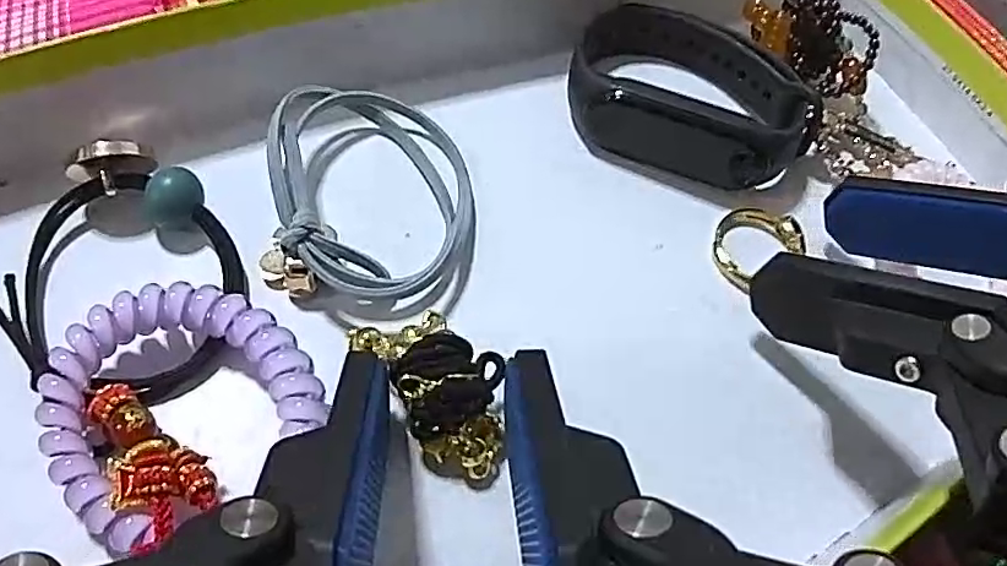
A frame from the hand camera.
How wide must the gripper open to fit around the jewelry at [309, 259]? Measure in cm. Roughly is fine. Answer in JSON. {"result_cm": 4}
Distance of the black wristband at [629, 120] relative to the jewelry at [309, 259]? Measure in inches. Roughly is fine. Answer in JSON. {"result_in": 3}
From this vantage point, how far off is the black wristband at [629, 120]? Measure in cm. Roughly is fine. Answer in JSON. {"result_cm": 17}
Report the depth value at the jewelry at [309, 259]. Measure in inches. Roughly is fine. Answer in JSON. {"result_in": 6}
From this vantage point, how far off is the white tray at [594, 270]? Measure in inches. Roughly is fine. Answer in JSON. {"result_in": 6}
